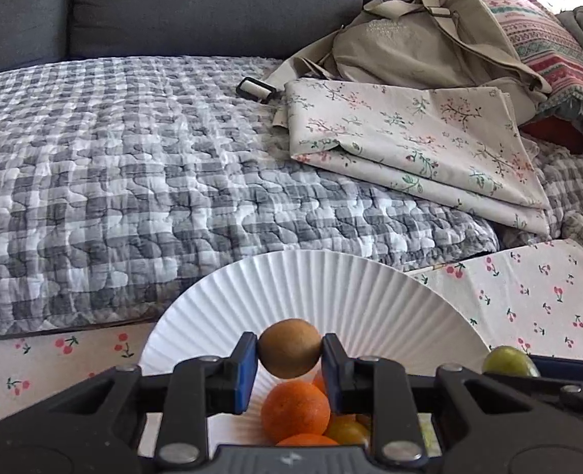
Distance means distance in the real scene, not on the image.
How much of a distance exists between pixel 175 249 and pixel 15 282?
121 mm

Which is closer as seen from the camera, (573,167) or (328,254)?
(328,254)

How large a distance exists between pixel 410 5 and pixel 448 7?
7.2cm

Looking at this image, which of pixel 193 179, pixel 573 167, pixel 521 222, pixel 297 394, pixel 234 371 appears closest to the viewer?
pixel 234 371

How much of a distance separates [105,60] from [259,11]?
0.283 meters

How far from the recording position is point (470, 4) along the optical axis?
1.690 feet

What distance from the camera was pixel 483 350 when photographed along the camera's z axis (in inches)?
8.60

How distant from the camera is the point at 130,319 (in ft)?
0.790

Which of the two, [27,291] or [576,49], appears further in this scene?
[576,49]

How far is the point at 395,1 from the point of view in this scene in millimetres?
562

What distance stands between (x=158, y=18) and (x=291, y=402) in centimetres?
64.3

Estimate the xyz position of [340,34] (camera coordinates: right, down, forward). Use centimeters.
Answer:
(8.8, -36.8, 61.7)

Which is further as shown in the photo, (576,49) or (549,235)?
(576,49)

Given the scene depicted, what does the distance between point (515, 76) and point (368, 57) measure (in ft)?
0.760

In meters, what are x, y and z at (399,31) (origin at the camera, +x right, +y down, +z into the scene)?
(0.181, -0.345, 0.552)

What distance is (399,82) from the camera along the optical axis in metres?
0.520

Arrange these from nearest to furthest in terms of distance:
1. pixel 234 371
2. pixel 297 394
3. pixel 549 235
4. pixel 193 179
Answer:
pixel 234 371
pixel 297 394
pixel 193 179
pixel 549 235

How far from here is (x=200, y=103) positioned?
41.9 cm

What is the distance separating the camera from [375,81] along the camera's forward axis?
1.757 feet

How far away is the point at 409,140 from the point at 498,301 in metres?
0.191

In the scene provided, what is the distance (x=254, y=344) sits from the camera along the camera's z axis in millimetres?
140

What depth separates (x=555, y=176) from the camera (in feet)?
1.367

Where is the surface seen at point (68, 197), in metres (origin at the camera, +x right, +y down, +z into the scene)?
(-0.165, -0.030, 0.245)
